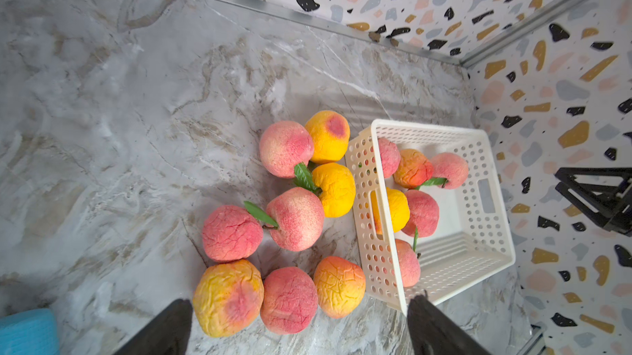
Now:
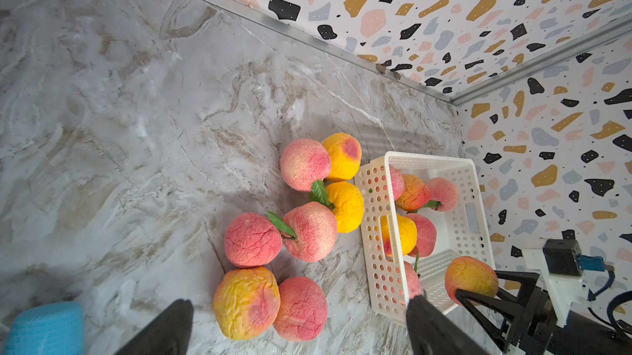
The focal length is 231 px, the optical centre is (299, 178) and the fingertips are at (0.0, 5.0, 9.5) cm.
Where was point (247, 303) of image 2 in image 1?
[222, 299]
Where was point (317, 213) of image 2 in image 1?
[297, 199]
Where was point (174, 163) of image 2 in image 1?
[143, 161]
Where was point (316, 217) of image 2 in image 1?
[296, 203]
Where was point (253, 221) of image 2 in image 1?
[227, 213]
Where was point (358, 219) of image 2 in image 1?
[348, 202]
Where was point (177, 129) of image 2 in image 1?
[144, 125]
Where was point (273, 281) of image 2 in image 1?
[254, 274]
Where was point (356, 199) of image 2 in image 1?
[344, 180]
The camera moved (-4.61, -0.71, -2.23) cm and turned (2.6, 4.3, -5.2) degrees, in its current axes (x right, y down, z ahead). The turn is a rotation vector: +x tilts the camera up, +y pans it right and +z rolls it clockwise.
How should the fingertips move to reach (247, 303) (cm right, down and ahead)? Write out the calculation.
Same point in image 1: (222, 299)
Lens distortion: small
Corrected for the turn = (222, 299) rotated by (-2.6, -4.3, 5.2) degrees = (188, 308)
Disparity in x = 188 - 247 = -59 px
Pixels from centre = 188 - 299 = -111 px
Depth = (focal length · move right - pixels from centre · move ahead) / disparity = (231 · (-4.61) - (-111) · (-2.23)) / (-59) = (-1064.91 - 247.53) / (-59) = -1312.44 / (-59) = 22.2 cm
Right of the camera ≈ -5.0 cm
Down from the camera ≈ 11.2 cm
From the fingertips = (right, down, depth) - fingertips = (-5.0, 11.2, 22.2) - (0.0, 5.0, 9.5) = (-5.0, 6.2, 12.7) cm
Is that point where the fingertips would close? no
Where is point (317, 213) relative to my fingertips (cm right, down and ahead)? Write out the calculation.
Same point in image 1: (297, 199)
Lens distortion: small
Corrected for the turn = (297, 199) rotated by (-2.6, -4.3, 5.2) degrees = (277, 209)
Disparity in x = 277 - 317 = -40 px
Pixels from centre = 277 - 299 = -22 px
Depth = (focal length · move right - pixels from centre · move ahead) / disparity = (231 · (-4.61) - (-22) · (-2.23)) / (-40) = (-1064.91 - 49.06) / (-40) = -1113.97 / (-40) = 27.8 cm
Right of the camera ≈ 2.1 cm
Down from the camera ≈ 3.9 cm
From the fingertips = (right, down, depth) - fingertips = (2.1, 3.9, 27.8) - (0.0, 5.0, 9.5) = (2.1, -1.1, 18.3) cm
Is that point where the fingertips would close? no
